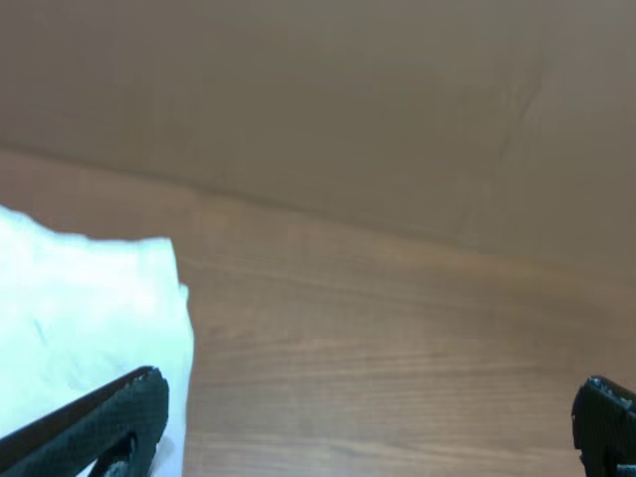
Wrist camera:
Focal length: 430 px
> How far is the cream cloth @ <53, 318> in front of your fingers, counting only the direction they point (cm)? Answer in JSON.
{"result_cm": 18.9}
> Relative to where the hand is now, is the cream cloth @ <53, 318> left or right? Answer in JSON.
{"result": "left"}
